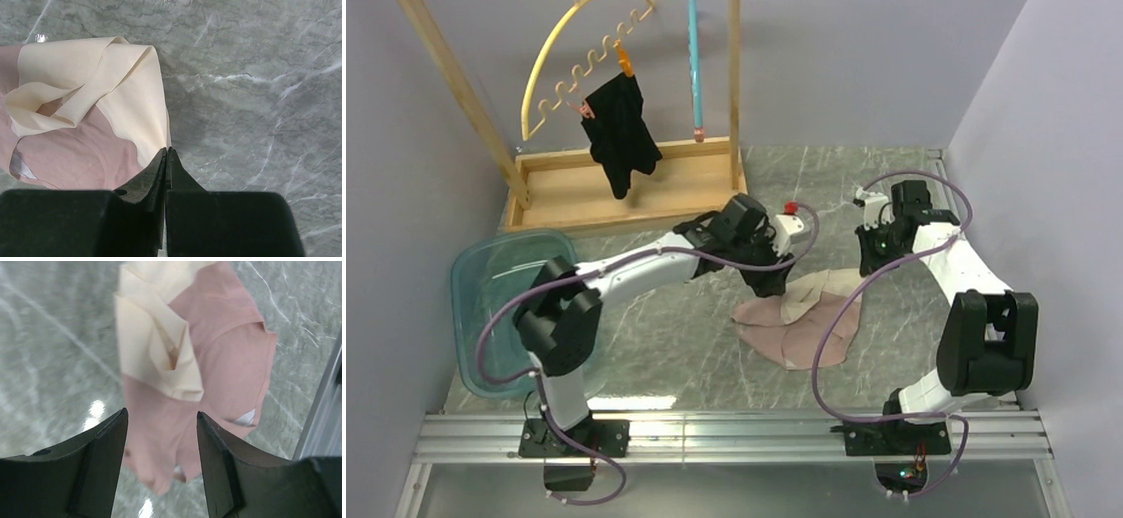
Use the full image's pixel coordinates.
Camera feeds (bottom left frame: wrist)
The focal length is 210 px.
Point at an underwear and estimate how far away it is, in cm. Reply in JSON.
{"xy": [213, 368], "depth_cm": 27.0}
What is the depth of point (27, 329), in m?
0.23
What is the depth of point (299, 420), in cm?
29.6
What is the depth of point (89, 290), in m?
0.24
